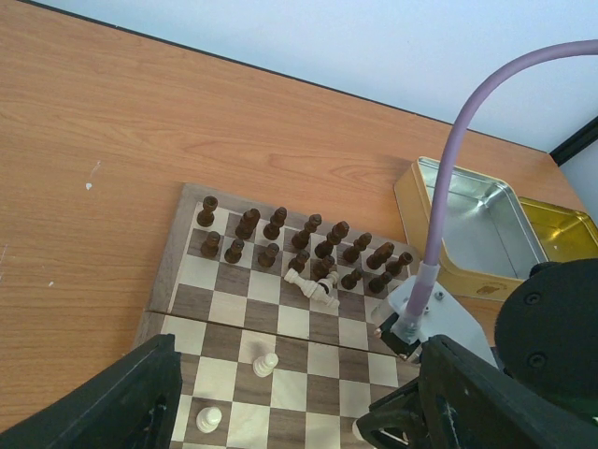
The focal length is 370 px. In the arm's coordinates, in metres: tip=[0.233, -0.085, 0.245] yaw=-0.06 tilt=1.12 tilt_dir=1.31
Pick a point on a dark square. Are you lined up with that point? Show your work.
Dark square: pixel (322, 388)
Where the gripper would land if lowered vertically: below the picture
Error right in the picture: about 0.104 m
Error up in the picture: about 0.048 m
Picture right, in the arm's axes = (cos(yaw), sin(yaw)) = (cos(-0.06), sin(-0.06)) = (0.998, -0.060)
Picture up, in the arm's axes = (-sin(yaw), cos(yaw)) = (0.060, 0.998)
Move = error right * picture right + error up * picture up = 0.104 * (0.998, -0.060) + 0.048 * (0.060, 0.998) = (0.107, 0.042) m
New position = tip + move = (0.233, -0.085) + (0.107, 0.042) = (0.340, -0.043) m
Distance to move = sqrt(0.107^2 + 0.042^2) = 0.115 m
Lined up (within 0.02 m)? 0.115 >= 0.02, so no
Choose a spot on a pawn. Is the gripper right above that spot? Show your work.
Pawn: pixel (208, 248)
Where the gripper would land if lowered vertically: below the picture
Error right in the picture: about -0.010 m
Error up in the picture: about 0.156 m
Picture right, in the arm's axes = (cos(yaw), sin(yaw)) = (cos(-0.06), sin(-0.06)) = (0.998, -0.060)
Picture up, in the arm's axes = (-sin(yaw), cos(yaw)) = (0.060, 0.998)
Move = error right * picture right + error up * picture up = -0.010 * (0.998, -0.060) + 0.156 * (0.060, 0.998) = (-0.001, 0.156) m
New position = tip + move = (0.233, -0.085) + (-0.001, 0.156) = (0.232, 0.071) m
Distance to move = sqrt((-0.001)^2 + 0.156^2) = 0.156 m
Lined up (within 0.02 m)? 0.156 >= 0.02, so no
